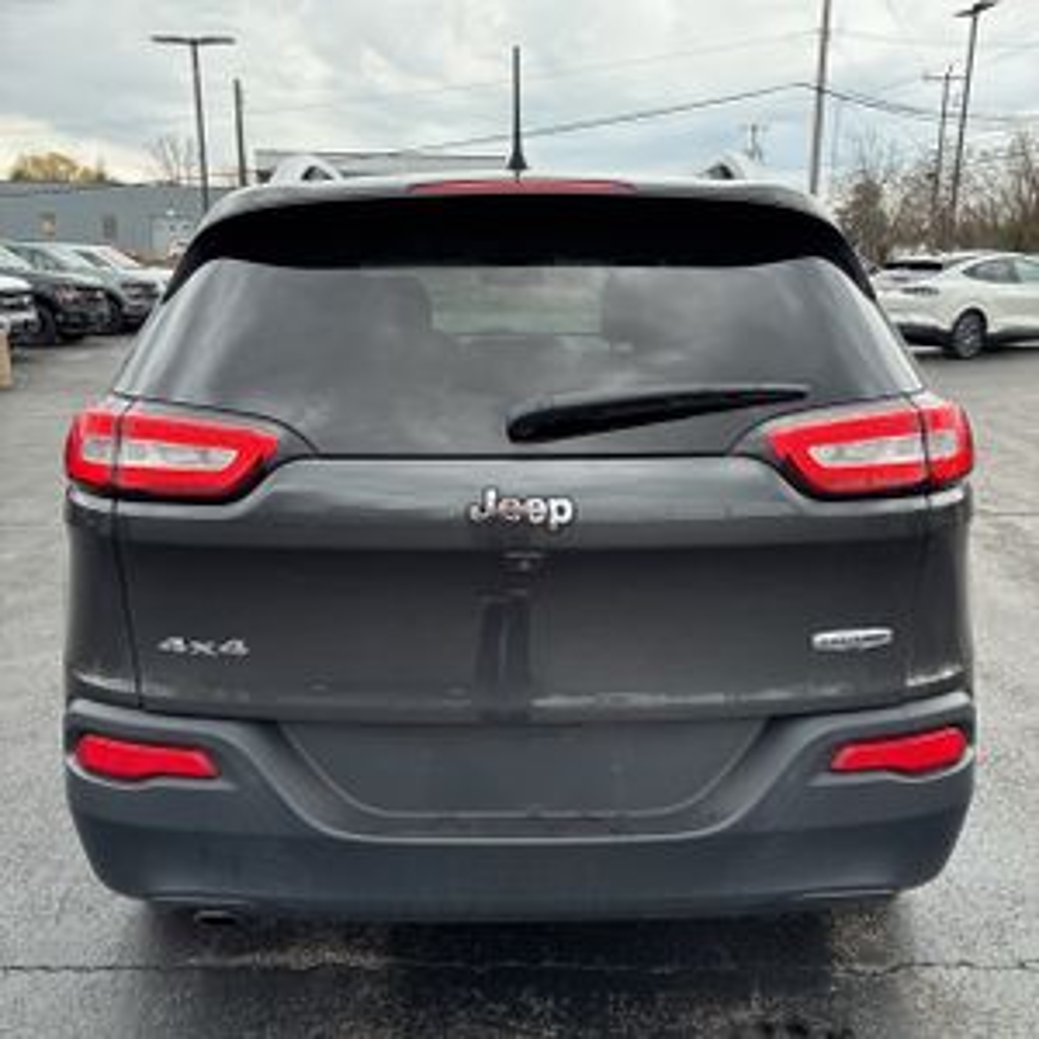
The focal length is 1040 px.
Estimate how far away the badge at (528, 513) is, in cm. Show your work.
Edge pixels: (469, 504), (575, 516)
Actual span: about 18.6 cm
Span in pixels = sqrt((575 - 469)^2 + (516 - 504)^2) = 107 px
Depth = focal length * actual span / span in pixels = 1040 * 18.6 / 107 = 180.8 cm
